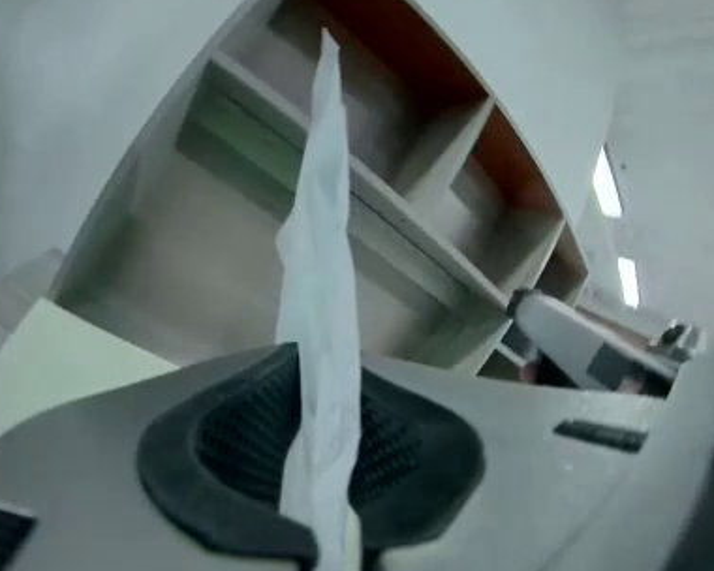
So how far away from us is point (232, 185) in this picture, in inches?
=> It's about 13.6 in away.
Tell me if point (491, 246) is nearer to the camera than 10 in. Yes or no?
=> No
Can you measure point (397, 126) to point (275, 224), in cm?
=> Around 26.0 cm, point to point.
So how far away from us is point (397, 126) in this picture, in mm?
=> About 425 mm.
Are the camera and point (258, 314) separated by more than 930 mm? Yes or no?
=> No
